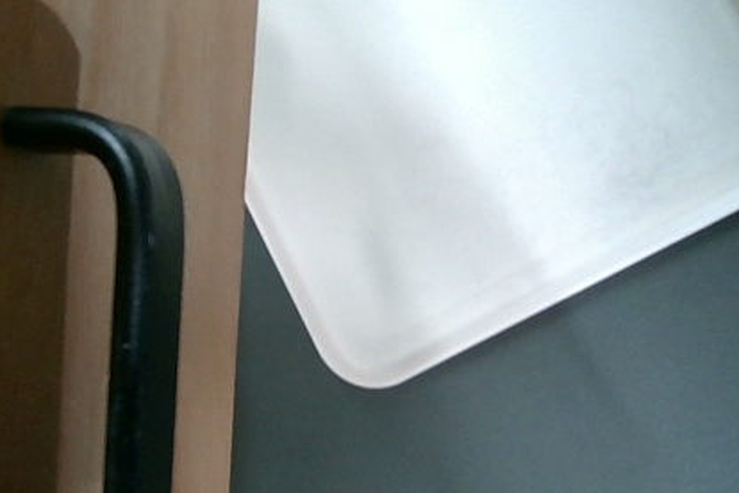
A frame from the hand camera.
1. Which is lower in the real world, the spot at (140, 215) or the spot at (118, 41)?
the spot at (118, 41)
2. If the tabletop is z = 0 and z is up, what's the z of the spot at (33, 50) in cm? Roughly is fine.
25 cm
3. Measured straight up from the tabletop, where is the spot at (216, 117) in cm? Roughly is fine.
17 cm
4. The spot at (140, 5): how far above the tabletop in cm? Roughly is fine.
21 cm
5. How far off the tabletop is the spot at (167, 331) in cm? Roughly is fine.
26 cm
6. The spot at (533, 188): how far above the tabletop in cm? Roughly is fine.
0 cm
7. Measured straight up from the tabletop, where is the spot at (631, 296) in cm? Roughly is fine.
0 cm
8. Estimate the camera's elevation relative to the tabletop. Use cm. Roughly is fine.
37 cm
